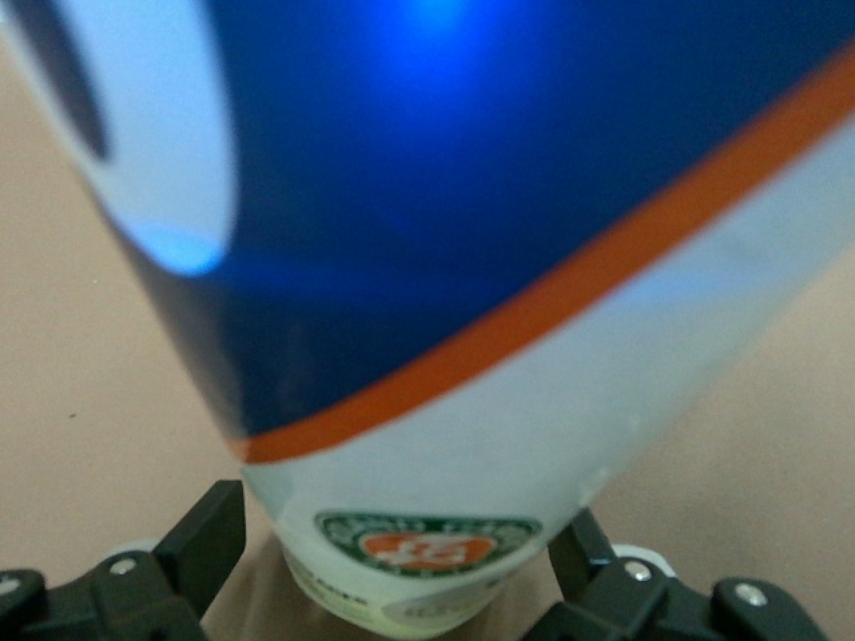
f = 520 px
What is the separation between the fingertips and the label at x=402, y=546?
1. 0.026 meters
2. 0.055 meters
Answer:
2
